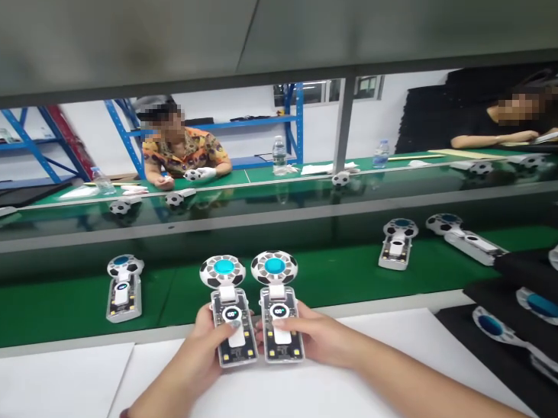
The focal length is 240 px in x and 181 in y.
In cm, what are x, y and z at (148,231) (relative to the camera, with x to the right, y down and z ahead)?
(-37.5, 8.5, 64.9)

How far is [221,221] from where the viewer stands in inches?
30.33

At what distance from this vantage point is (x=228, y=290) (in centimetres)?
30.4

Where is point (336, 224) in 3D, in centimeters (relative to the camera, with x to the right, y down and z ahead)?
(27.2, 10.1, 118.3)

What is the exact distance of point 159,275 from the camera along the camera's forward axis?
461 millimetres

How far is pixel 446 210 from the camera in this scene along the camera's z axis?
1020mm

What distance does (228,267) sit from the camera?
1.031ft

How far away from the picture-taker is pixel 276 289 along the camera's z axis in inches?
12.22

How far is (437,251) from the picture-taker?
0.567 metres

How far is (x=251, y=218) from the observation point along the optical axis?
0.808m

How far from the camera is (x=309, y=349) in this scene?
27.8cm
